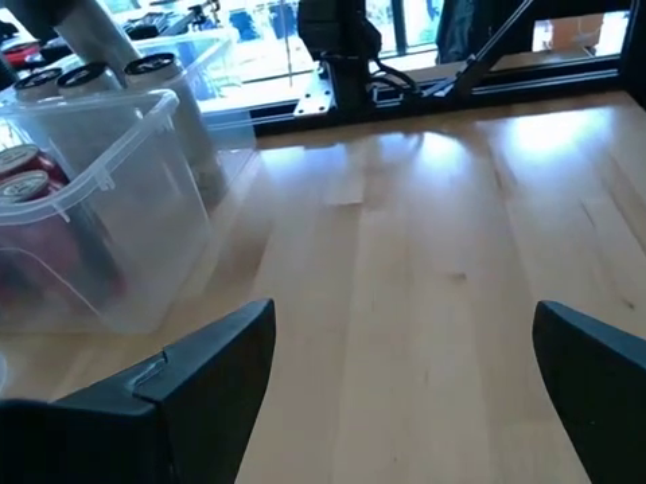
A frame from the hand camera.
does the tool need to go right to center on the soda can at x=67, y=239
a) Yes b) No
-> b) No
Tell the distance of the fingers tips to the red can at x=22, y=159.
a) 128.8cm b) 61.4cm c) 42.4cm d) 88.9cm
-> c) 42.4cm
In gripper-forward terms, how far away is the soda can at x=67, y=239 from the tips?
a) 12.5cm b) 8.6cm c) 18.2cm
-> c) 18.2cm
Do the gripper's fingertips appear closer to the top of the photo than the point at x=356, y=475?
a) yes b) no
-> a) yes
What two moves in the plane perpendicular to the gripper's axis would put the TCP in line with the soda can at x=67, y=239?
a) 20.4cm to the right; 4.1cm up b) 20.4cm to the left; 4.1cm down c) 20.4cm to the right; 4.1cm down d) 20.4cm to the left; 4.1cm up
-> b) 20.4cm to the left; 4.1cm down
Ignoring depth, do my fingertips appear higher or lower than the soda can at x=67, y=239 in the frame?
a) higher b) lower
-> b) lower
